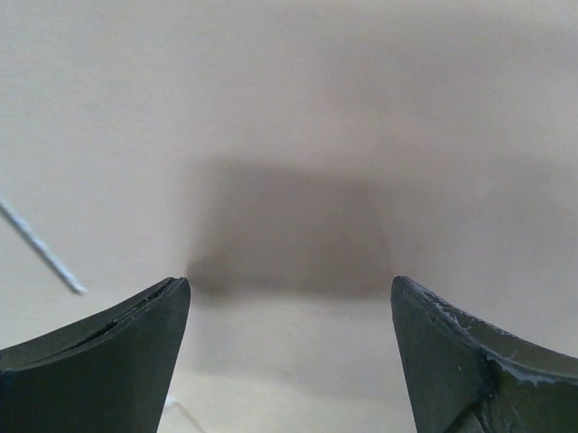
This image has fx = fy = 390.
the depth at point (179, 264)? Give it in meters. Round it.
0.16 m
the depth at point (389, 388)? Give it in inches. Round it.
6 in
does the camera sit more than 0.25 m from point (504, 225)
no
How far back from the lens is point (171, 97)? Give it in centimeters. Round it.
14 cm
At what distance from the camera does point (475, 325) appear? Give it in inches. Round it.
4 in
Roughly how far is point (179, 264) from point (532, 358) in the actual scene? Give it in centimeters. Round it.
13 cm
